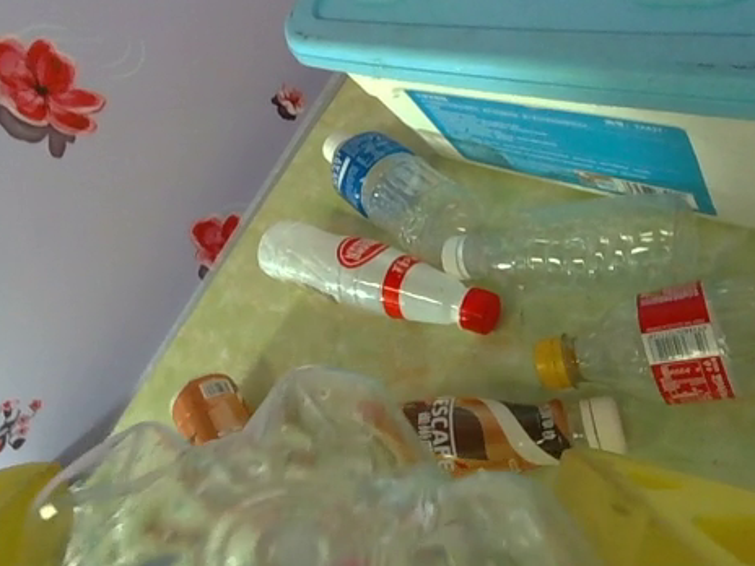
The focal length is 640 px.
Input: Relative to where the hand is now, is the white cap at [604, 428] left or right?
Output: Right.
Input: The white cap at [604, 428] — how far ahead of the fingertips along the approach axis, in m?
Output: 0.199 m.
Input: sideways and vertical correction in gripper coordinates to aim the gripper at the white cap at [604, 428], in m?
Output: 0.164 m right, then 0.165 m down.
